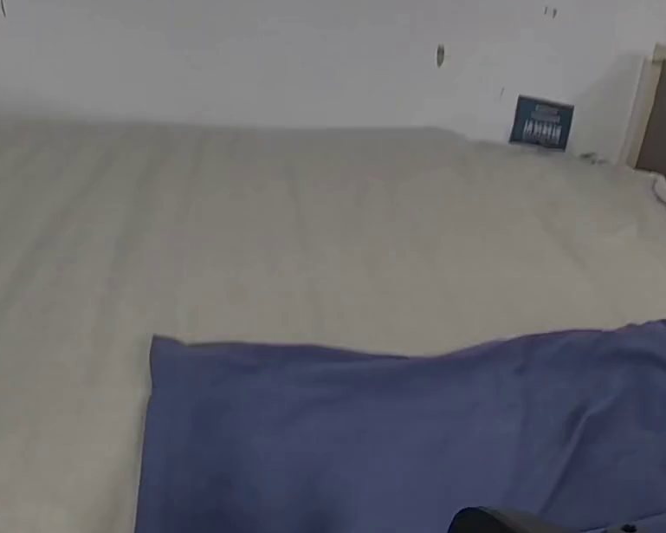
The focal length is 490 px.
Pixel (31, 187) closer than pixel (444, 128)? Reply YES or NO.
YES
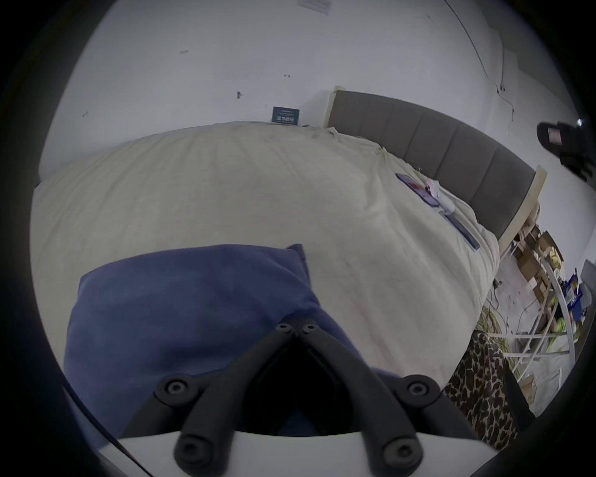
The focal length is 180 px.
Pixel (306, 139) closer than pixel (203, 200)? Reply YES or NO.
NO
